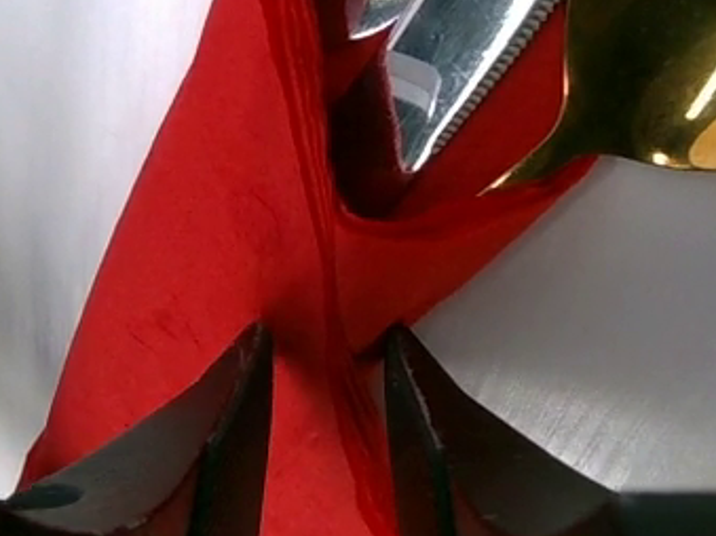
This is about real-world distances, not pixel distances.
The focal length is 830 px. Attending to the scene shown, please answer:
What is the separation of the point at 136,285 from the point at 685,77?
11.2cm

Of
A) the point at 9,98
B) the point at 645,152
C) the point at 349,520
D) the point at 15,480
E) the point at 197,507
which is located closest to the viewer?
the point at 197,507

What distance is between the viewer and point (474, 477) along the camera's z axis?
8.4cm

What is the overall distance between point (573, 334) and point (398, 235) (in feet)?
0.11

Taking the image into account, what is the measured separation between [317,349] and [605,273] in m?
0.05

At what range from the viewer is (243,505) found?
10.8 centimetres

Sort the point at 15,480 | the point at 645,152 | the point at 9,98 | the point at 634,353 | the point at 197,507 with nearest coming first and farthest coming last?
the point at 197,507 → the point at 645,152 → the point at 634,353 → the point at 9,98 → the point at 15,480

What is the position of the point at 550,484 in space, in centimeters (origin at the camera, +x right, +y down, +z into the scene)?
(1.9, 2.1, 8.2)

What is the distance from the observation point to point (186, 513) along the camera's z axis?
0.242 feet

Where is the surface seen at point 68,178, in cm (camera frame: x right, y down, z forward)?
(-6.6, -2.1, 18.7)

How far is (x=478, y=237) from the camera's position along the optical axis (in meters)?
0.12

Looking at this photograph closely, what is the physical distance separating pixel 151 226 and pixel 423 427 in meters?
0.08

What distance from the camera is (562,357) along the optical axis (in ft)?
0.43

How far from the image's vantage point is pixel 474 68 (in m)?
0.11

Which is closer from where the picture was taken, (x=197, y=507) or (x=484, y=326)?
(x=197, y=507)

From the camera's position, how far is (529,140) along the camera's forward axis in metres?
0.11

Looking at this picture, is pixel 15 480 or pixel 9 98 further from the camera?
pixel 15 480

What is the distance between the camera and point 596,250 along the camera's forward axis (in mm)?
122

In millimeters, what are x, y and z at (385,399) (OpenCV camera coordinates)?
(5, 23, 145)

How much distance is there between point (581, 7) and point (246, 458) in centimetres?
7.0

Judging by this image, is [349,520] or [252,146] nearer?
[252,146]

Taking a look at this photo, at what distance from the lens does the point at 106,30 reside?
16.0 cm

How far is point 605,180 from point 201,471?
0.225 feet
